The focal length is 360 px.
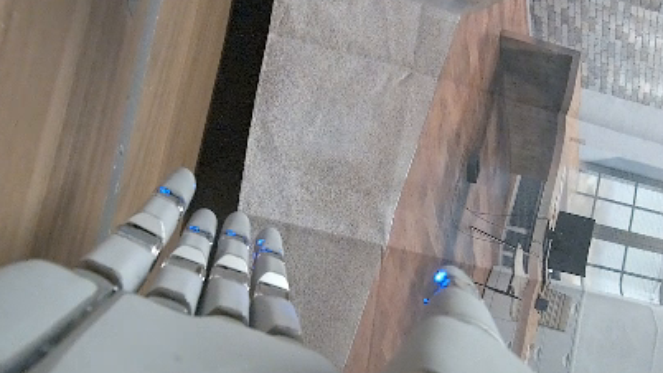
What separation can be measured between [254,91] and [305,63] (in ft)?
0.25

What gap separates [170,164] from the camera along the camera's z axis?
353 millimetres

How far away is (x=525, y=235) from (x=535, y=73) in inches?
8.19

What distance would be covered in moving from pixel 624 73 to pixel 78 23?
0.68 m

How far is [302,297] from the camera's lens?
448 mm

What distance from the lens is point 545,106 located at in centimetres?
55.3

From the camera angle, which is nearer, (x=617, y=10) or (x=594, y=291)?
(x=594, y=291)

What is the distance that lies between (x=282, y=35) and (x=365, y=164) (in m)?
0.19

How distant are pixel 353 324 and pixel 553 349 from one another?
278mm

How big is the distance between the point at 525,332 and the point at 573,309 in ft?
0.25

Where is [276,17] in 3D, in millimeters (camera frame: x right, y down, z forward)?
(-75, -200, 494)

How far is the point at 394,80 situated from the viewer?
0.51 m

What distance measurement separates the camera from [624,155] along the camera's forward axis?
1.863ft

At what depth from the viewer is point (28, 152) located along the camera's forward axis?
0.469 ft

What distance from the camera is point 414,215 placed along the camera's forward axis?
1.624 ft

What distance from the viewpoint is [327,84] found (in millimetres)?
494

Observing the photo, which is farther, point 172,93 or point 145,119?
point 172,93

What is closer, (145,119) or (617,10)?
(145,119)

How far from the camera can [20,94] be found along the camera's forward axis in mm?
133

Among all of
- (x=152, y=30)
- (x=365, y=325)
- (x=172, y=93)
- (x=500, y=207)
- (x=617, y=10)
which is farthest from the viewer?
(x=617, y=10)

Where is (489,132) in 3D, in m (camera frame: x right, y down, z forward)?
(0.210, -0.064, 0.531)

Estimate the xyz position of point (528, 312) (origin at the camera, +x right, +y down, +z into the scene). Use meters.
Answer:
(0.262, 0.160, 0.508)

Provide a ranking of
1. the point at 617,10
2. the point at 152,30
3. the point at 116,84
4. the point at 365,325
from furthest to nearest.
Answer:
the point at 617,10
the point at 365,325
the point at 152,30
the point at 116,84
